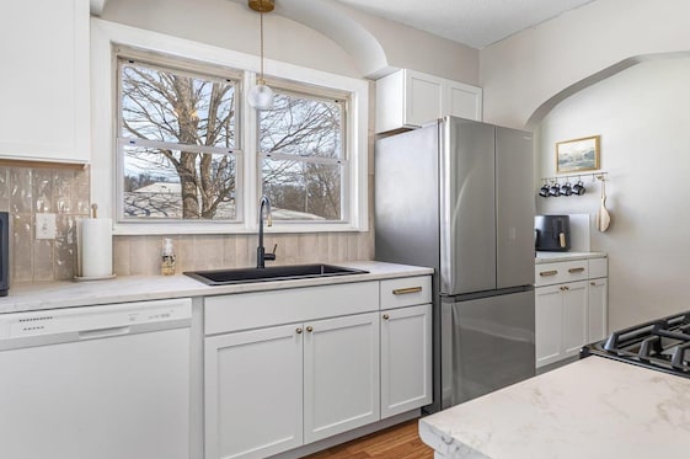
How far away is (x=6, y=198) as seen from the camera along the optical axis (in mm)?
2002

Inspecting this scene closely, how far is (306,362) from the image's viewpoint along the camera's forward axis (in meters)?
2.13

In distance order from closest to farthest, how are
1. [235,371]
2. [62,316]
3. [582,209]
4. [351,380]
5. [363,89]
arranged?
[62,316] < [235,371] < [351,380] < [363,89] < [582,209]

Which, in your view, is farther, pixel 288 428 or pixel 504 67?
pixel 504 67

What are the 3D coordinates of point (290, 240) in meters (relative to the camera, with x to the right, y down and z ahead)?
(-0.35, 0.07, 2.80)

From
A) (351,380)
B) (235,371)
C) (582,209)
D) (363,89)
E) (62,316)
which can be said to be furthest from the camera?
(582,209)

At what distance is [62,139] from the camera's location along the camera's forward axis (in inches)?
73.5

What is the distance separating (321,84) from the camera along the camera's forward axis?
291 cm

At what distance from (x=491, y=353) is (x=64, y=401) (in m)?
2.25

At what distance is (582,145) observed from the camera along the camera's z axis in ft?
12.8

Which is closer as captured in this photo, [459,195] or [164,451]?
[164,451]

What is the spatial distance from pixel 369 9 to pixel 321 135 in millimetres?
868

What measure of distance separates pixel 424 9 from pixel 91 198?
7.53ft

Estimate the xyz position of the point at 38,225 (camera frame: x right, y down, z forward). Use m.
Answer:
(-1.44, -0.02, 2.06)

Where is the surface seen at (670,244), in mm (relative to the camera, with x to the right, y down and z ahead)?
(2577, 117, 3342)

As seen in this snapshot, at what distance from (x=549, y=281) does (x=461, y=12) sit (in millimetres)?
2021

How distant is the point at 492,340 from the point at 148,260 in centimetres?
210

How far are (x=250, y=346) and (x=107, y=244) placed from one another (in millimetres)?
861

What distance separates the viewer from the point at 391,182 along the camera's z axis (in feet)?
9.71

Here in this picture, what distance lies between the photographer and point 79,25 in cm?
190

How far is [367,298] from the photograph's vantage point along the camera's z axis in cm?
234

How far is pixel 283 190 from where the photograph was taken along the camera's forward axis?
2.85 m

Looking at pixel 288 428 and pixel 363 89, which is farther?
pixel 363 89
